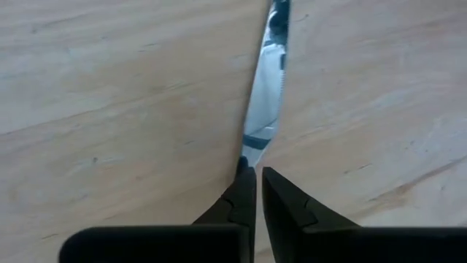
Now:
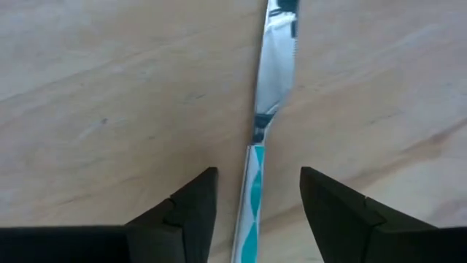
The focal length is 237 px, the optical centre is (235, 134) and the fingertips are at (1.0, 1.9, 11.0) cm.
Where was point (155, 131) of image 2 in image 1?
[143, 172]
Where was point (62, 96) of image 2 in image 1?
[56, 134]
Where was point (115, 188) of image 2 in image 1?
[100, 223]
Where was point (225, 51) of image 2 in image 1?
[217, 102]
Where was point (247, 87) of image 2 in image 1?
[234, 136]
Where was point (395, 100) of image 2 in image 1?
[366, 153]
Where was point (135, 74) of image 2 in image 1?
[130, 119]
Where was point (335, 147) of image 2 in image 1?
[312, 193]
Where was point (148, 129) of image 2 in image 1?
[136, 170]
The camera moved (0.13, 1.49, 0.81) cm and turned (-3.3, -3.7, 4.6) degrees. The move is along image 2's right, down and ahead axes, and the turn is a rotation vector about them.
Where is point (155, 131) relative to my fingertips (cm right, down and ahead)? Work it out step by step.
Same point in image 1: (143, 172)
Lens distortion: small
With the camera's turn undone = (143, 172) rotated by (3.3, 3.7, -4.6) degrees = (164, 164)
Disparity in y = 164 - 131 = 33 px
Pixels from centre = 164 - 134 = 30 px
Depth = (focal length · move down - pixels from centre · move ahead) / disparity = (237 · 1.49 - 30 · 0.81) / 33 = (353.13 - 24.3) / 33 = 328.83 / 33 = 10.0 cm
Right of the camera = (x - centre x) · depth / focal length = (155 - 235) · 10.0 / 237 = -3.4 cm
Down from the camera = (y - centre y) · depth / focal length = (131 - 134) · 10.0 / 237 = -0.1 cm
Offset = (right, down, depth) - fingertips = (-3.4, -0.1, 10.0) - (1.0, 1.9, 11.0) = (-4.4, -2.0, -1.0) cm
Between the fingers? no
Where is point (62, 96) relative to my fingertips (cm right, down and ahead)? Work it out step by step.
Same point in image 1: (56, 134)
Lens distortion: small
With the camera's turn undone = (56, 134) rotated by (3.3, 3.7, -4.6) degrees = (79, 134)
Disparity in y = 134 - 96 = 38 px
Pixels from centre = 134 - 134 = 0 px
Depth = (focal length · move down - pixels from centre · move ahead) / disparity = (237 · 1.49 - 0 · 0.81) / 38 = (353.13 - 0) / 38 = 353.13 / 38 = 9.3 cm
Right of the camera = (x - centre x) · depth / focal length = (62 - 235) · 9.3 / 237 = -6.8 cm
Down from the camera = (y - centre y) · depth / focal length = (96 - 134) · 9.3 / 237 = -1.5 cm
Offset = (right, down, depth) - fingertips = (-6.8, -1.5, 9.3) - (1.0, 1.9, 11.0) = (-7.8, -3.4, -1.7) cm
Between the fingers? no
